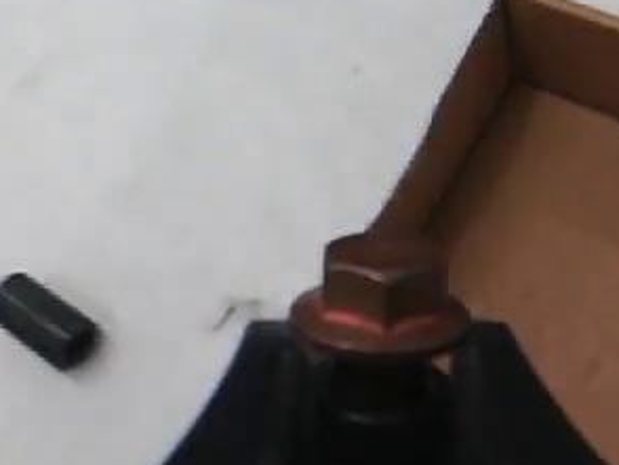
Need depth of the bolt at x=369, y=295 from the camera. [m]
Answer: Somewhere near 0.106 m.
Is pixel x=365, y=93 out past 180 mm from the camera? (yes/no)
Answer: Yes
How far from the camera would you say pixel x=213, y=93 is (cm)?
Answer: 30.9 cm.
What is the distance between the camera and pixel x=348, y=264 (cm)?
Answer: Depth: 10.8 cm.
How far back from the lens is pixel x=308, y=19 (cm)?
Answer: Roughly 30.8 cm.
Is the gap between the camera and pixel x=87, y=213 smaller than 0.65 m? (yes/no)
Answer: Yes
